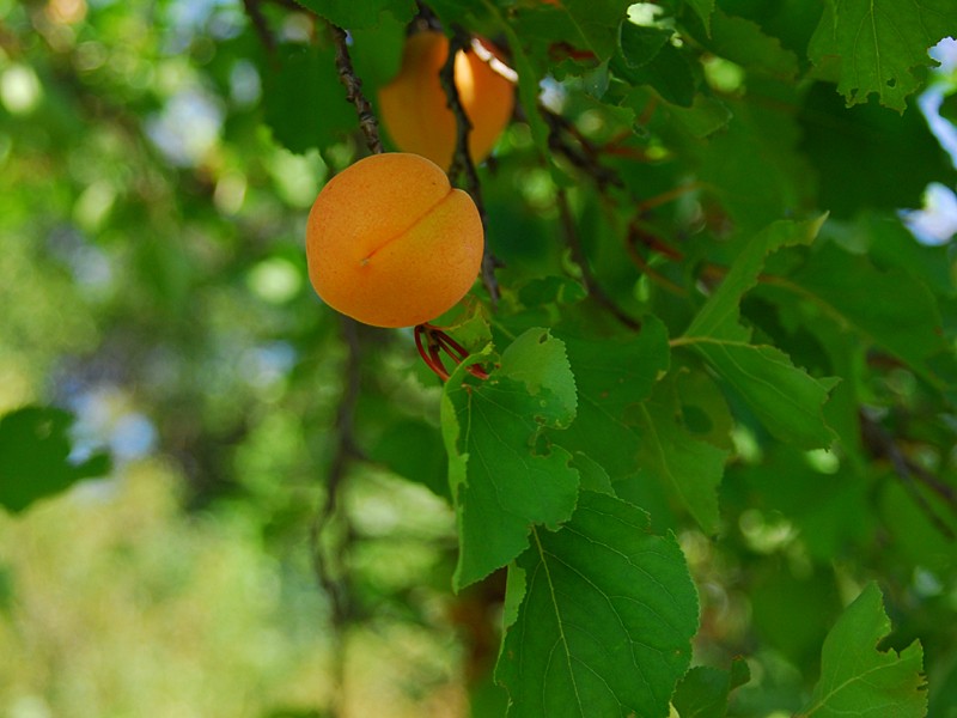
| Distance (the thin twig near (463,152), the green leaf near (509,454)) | 12 centimeters. |
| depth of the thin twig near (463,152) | 42 centimeters. |
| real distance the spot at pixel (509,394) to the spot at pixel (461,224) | 4 centimeters. |
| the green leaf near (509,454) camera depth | 34 centimeters. |
